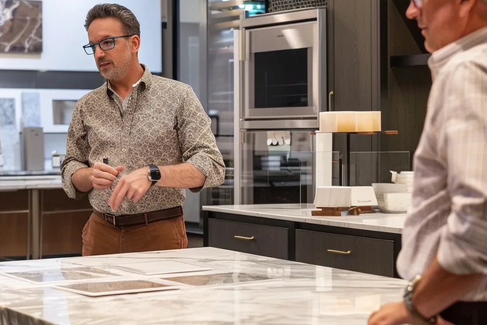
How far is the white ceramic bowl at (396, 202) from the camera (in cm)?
376.4
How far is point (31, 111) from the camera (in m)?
7.047
